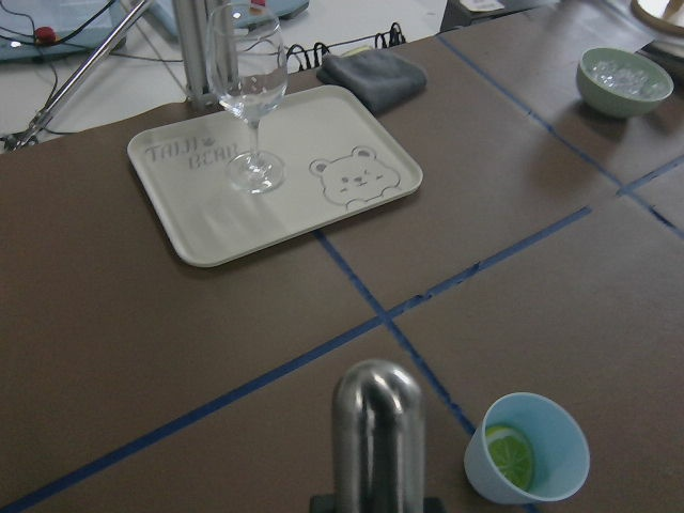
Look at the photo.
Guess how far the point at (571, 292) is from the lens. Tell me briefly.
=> The point at (571, 292) is at a depth of 54.3cm.
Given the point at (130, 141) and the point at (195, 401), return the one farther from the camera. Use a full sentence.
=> Given the point at (130, 141) and the point at (195, 401), the farther one from the lens is the point at (130, 141).
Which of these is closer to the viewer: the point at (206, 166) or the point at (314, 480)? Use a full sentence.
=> Between the point at (206, 166) and the point at (314, 480), the one more in the foreground is the point at (314, 480).
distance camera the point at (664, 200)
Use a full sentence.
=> From where the picture was taken, the point at (664, 200) is about 64.3cm away.
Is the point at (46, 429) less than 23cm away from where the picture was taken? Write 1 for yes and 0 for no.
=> 0
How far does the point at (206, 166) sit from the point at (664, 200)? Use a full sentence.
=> The estimated distance from the point at (206, 166) to the point at (664, 200) is 58.2cm.
